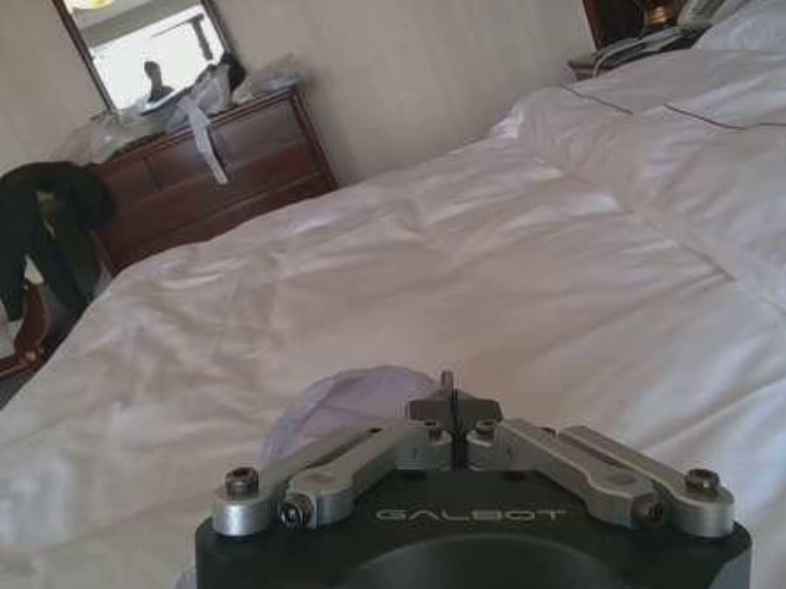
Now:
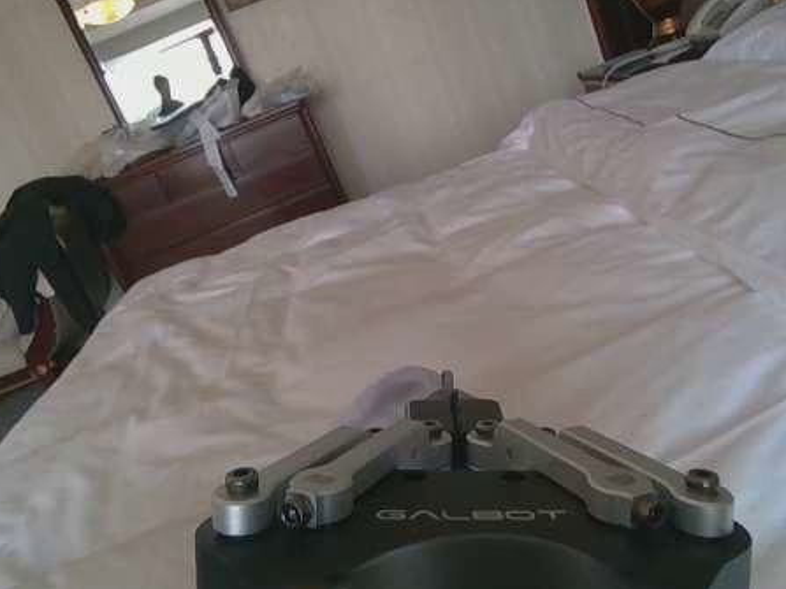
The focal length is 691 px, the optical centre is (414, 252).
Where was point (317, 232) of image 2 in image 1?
[305, 220]
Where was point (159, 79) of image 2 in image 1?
[149, 65]
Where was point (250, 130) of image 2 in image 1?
[240, 117]
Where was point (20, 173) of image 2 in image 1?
[7, 158]
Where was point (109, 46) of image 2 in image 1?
[98, 31]
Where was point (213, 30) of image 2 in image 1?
[203, 16]
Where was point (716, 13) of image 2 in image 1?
[707, 1]
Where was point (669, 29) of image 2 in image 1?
[660, 17]
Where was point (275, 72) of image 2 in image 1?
[265, 59]
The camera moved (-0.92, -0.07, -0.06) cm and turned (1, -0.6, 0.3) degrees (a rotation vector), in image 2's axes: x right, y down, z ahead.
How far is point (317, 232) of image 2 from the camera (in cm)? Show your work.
Match in image 1: (305, 220)
Lens distortion: small
Without the rotation = (305, 220) rotated by (-1, 0.6, -0.3) degrees = (312, 233)
Shift in x = 312 - 317 = -5 px, too small to triangulate
Estimated depth: about 163.6 cm
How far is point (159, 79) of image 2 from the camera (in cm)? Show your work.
Match in image 1: (149, 65)
Lens distortion: small
Without the rotation = (149, 65) rotated by (-1, 0.6, -0.3) degrees = (158, 80)
Shift in x = 158 - 159 = -1 px, too small to triangulate
Estimated depth: about 350.9 cm
